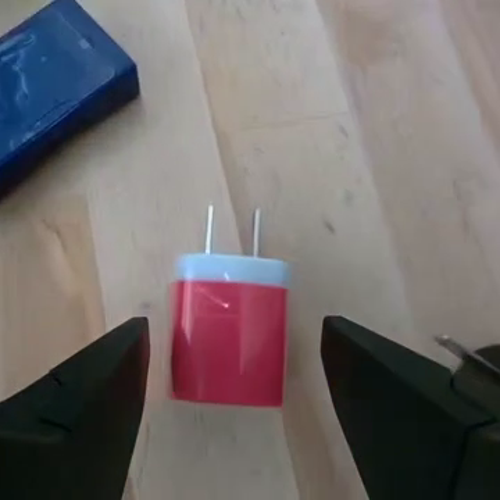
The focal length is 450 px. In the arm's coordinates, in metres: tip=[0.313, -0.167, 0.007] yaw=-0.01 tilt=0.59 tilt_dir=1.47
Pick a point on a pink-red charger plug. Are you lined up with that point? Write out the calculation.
Pink-red charger plug: pixel (229, 334)
Spot straight below the gripper: (240, 333)
Gap right in the picture ≈ -0.004 m
Gap up in the picture ≈ -0.001 m
Picture right, in the arm's axes = (cos(yaw), sin(yaw)) = (cos(-0.01), sin(-0.01)) = (1.000, -0.010)
Picture up, in the arm's axes = (-sin(yaw), cos(yaw)) = (0.010, 1.000)
Move = gap right × picture right + gap up × picture up = -0.004 × (1.000, -0.010) + (-0.001) × (0.010, 1.000) = (-0.004, -0.001) m
Goal = tip + move = (0.313, -0.167) + (-0.004, -0.001) = (0.309, -0.168) m
Length of the move = √((-0.004)² + (-0.001)²) = 0.004 m
Lined up (within 0.02 m)? 0.004 < 0.02, so yes
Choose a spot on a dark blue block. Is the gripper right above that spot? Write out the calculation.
Dark blue block: pixel (21, 97)
Spot straight below the gripper: (240, 333)
Gap right in the picture ≈ -0.060 m
Gap up in the picture ≈ 0.065 m
Picture right, in the arm's axes = (cos(yaw), sin(yaw)) = (cos(-0.01), sin(-0.01)) = (1.000, -0.010)
Picture up, in the arm's axes = (-sin(yaw), cos(yaw)) = (0.010, 1.000)
Move = gap right × picture right + gap up × picture up = -0.060 × (1.000, -0.010) + 0.065 × (0.010, 1.000) = (-0.059, 0.066) m
Goal = tip + move = (0.313, -0.167) + (-0.059, 0.066) = (0.254, -0.101) m
Length of the move = √((-0.059)² + 0.066²) = 0.089 m
Lined up (within 0.02 m)? 0.089 ≥ 0.02, so no
